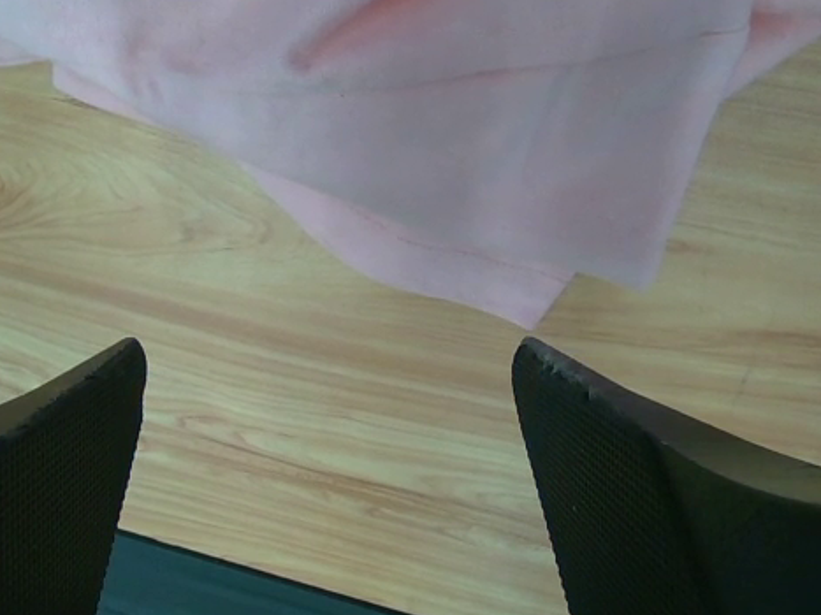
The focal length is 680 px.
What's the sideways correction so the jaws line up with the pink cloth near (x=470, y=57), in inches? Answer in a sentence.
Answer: The sideways correction needed to align the end effector with the pink cloth near (x=470, y=57) is 1.1 inches right.
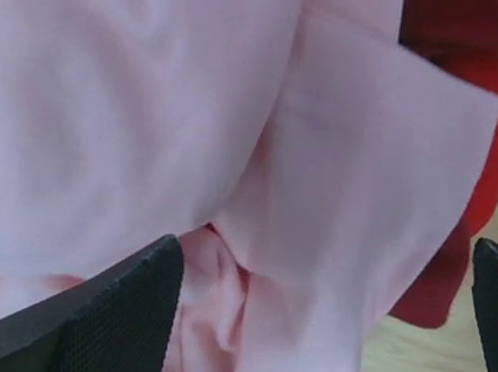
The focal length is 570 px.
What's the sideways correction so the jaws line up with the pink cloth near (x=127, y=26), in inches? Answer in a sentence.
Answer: The sideways correction needed to align the end effector with the pink cloth near (x=127, y=26) is 2.1 inches left.
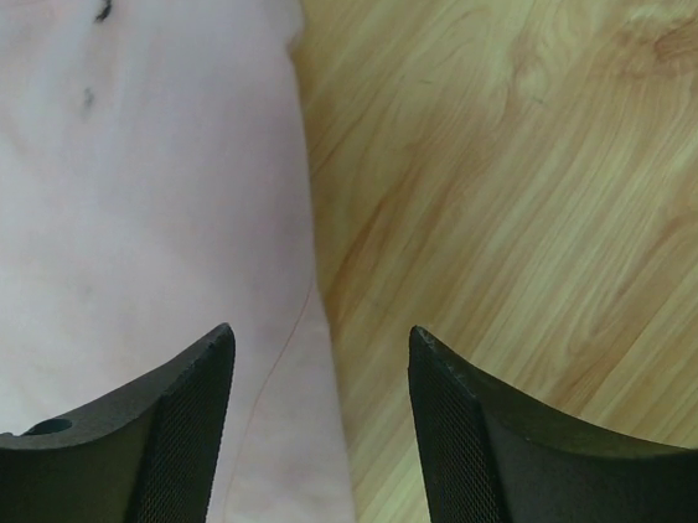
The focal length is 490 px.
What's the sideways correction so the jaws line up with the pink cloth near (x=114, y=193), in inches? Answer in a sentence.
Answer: The sideways correction needed to align the end effector with the pink cloth near (x=114, y=193) is 3.0 inches left.
